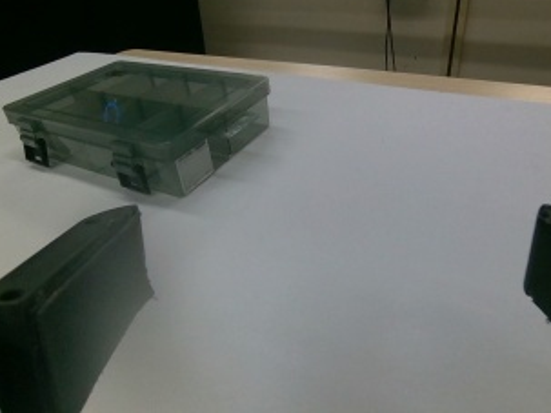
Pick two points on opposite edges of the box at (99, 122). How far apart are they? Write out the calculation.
Real size ≈ 21.6 cm
Edge pixels: (4, 112), (251, 139)
Apparent size = √((251 - 4)² + (139 - 112)²) = 248 px
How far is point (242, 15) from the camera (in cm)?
168.4
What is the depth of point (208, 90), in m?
0.356
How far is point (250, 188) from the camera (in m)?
0.293
